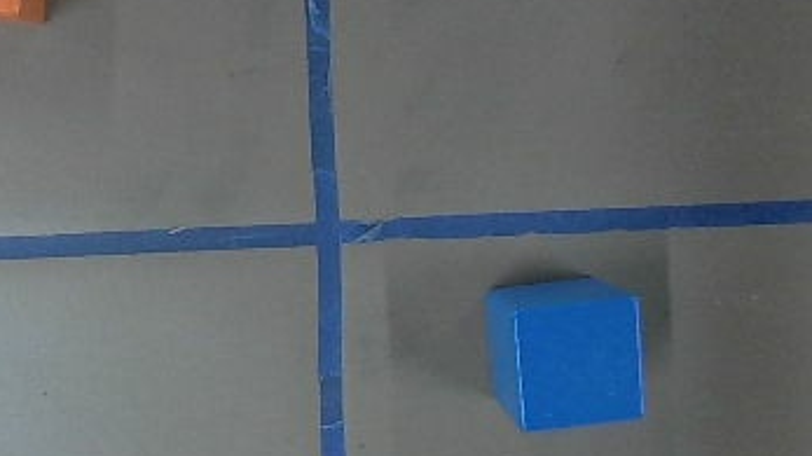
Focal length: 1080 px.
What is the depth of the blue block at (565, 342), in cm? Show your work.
Physical span: about 6.1 cm
Edge pixels: (560, 280), (574, 427)
Span in pixels = sqrt((574 - 560)^2 + (427 - 280)^2) = 148 px
Depth = focal length * physical span / span in pixels = 1080 * 6.1 / 148 = 44.5 cm
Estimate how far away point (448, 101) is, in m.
0.452
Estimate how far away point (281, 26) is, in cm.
44.8
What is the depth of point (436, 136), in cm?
45.5
